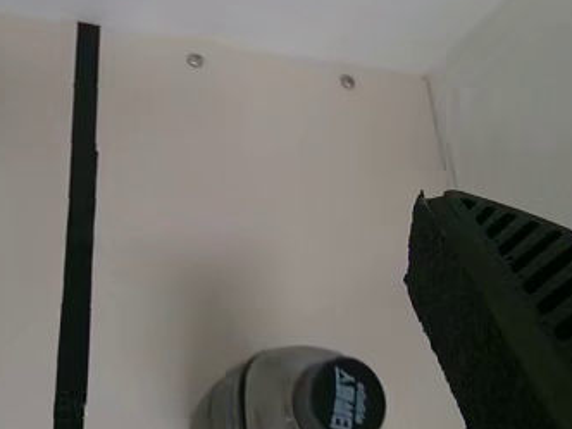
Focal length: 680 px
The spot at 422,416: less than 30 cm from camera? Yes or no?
No
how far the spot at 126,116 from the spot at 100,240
10.3 cm
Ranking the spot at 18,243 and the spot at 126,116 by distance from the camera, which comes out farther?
The spot at 126,116
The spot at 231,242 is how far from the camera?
50.3 cm
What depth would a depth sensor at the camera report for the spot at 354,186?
56.5 cm
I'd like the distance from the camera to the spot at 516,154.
53.5 cm
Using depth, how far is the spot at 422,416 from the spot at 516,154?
20.9 cm
